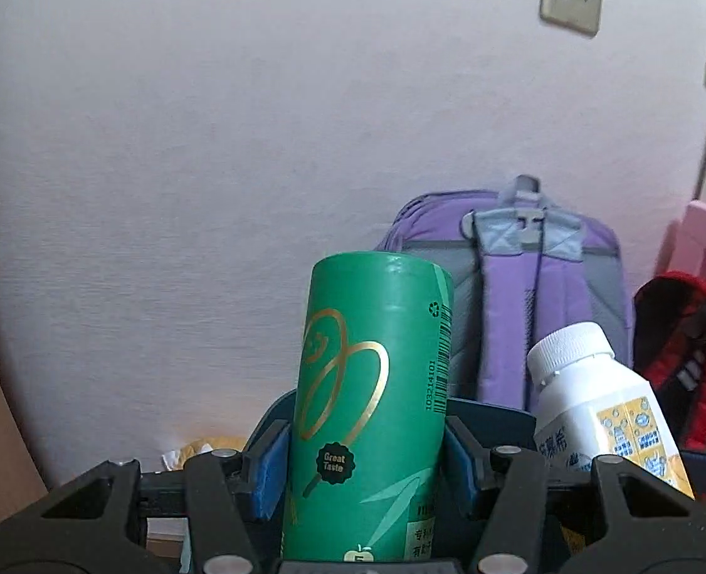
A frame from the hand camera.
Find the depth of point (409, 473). Approximately 11.7 centimetres.
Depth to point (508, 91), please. Depth: 49.5 centimetres.
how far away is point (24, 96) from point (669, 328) Roughly 86.9 centimetres in a straight line.
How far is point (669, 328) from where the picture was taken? Looks like 53.5 centimetres.
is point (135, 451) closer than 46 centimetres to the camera no
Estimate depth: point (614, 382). Point (614, 382) sits about 16.6 centimetres away.
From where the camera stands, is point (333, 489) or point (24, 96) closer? Point (333, 489).
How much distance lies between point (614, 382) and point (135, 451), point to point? Straight line: 71.5 centimetres.
